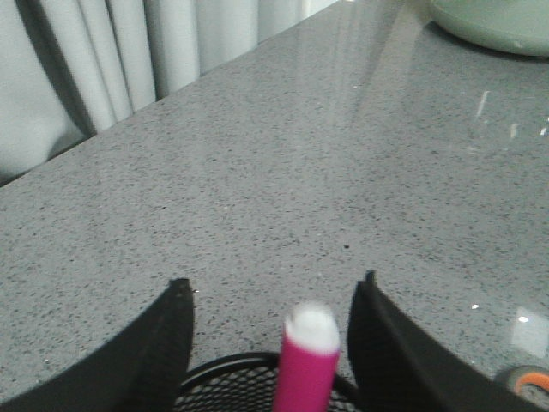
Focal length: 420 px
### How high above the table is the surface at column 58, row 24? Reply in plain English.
It's 9.2 centimeters up.

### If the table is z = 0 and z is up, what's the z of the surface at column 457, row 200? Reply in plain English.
It's 0.0 centimeters up.

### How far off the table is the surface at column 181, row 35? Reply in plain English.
It's 4.4 centimeters up.

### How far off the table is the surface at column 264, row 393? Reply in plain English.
Its height is 8.1 centimeters.

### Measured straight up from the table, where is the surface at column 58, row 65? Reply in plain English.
Its height is 5.2 centimeters.

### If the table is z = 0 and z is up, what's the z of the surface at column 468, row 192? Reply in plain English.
It's 0.0 centimeters up.

